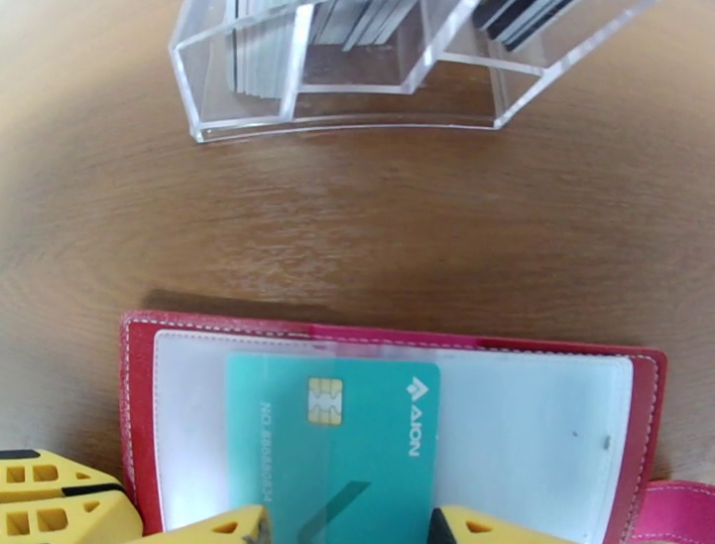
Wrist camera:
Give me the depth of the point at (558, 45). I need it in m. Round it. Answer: 0.07m from the camera.
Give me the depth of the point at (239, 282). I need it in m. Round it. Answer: 0.12m from the camera.
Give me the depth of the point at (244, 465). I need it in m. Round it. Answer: 0.09m from the camera.
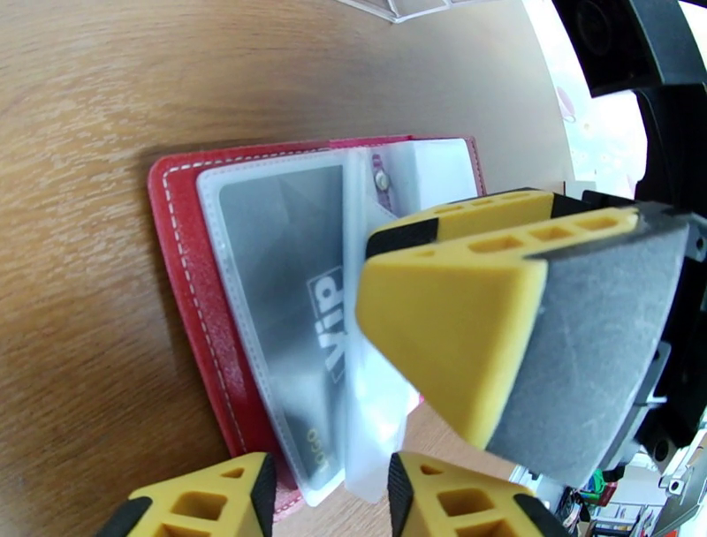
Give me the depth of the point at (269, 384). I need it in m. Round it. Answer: 0.09m from the camera.
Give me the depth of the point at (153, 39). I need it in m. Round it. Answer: 0.07m from the camera.
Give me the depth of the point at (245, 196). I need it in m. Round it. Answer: 0.08m from the camera.
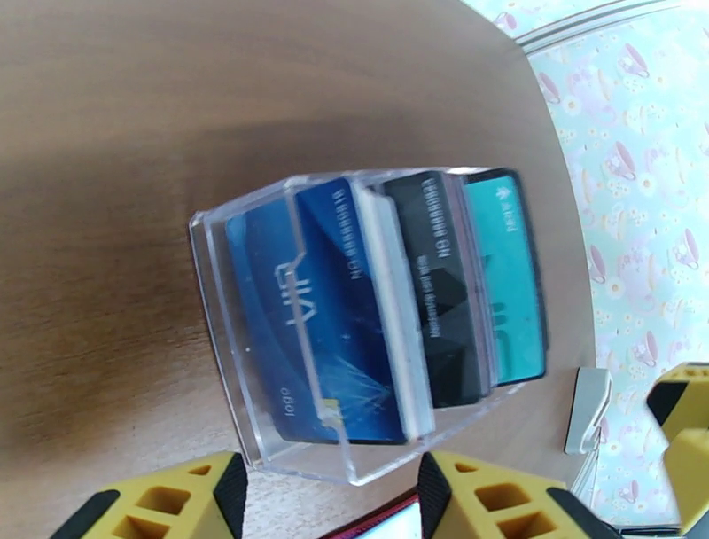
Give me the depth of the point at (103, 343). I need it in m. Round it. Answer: 0.11m from the camera.
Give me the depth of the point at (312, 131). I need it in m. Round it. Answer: 0.17m from the camera.
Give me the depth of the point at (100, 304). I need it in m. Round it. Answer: 0.11m from the camera.
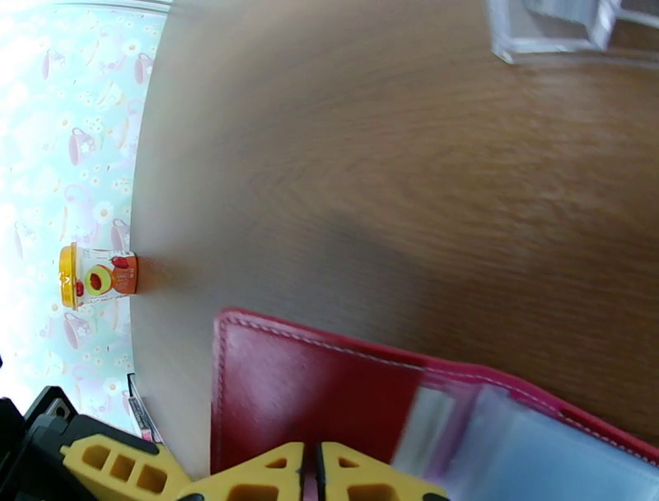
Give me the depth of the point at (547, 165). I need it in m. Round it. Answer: 0.07m from the camera.
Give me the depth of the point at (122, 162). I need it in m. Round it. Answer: 0.48m from the camera.
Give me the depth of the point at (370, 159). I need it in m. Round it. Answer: 0.12m from the camera.
